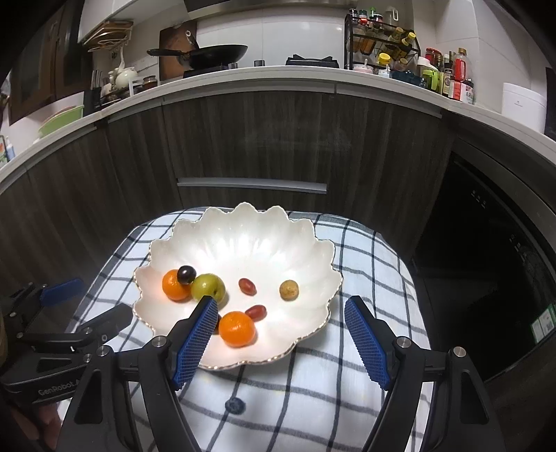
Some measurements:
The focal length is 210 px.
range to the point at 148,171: 75.8 cm
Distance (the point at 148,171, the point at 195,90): 41.8 cm
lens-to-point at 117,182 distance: 79.7 cm
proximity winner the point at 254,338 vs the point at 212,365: the point at 212,365
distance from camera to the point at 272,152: 65.7 cm
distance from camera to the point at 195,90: 53.2 cm
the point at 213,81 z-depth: 49.4 cm
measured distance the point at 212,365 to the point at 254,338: 8.6 cm
